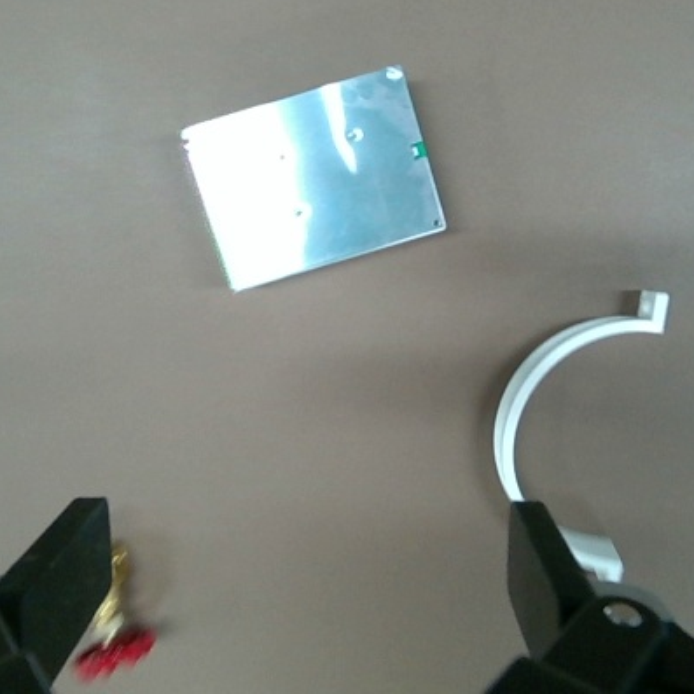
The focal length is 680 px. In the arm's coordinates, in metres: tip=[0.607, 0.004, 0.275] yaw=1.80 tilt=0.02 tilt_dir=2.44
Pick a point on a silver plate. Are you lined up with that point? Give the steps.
Silver plate: at (313, 179)
Where the gripper would land: (330, 344)
Offset right in the image ~ -0.008 m
Offset up in the image ~ 0.103 m
Image right, in the arm's axes = (cos(yaw), sin(yaw)) = (cos(1.80), sin(1.80)) = (-0.227, 0.974)
Image up, in the arm's axes = (-sin(yaw), cos(yaw)) = (-0.974, -0.227)
Move = offset right * image right + offset up * image up = -0.008 * (-0.227, 0.974) + 0.103 * (-0.974, -0.227) = (-0.099, -0.031) m
New position = tip + move = (0.607, 0.004) + (-0.099, -0.031) = (0.508, -0.027) m
Length of the move = sqrt((-0.099)**2 + (-0.031)**2) = 0.104 m
Lined up (within 0.02 m)? 0.104 >= 0.02, so no
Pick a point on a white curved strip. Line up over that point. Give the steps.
White curved strip: at (596, 553)
Where the gripper would land: (330, 344)
Offset right in the image ~ 0.171 m
Offset up in the image ~ -0.139 m
Image right, in the arm's axes = (cos(yaw), sin(yaw)) = (cos(1.80), sin(1.80)) = (-0.227, 0.974)
Image up, in the arm's axes = (-sin(yaw), cos(yaw)) = (-0.974, -0.227)
Move = offset right * image right + offset up * image up = 0.171 * (-0.227, 0.974) + (-0.139) * (-0.974, -0.227) = (0.097, 0.198) m
New position = tip + move = (0.607, 0.004) + (0.097, 0.198) = (0.704, 0.202) m
Length of the move = sqrt(0.097**2 + 0.198**2) = 0.220 m
Lined up to begin with (within 0.02 m)? 0.220 >= 0.02, so no
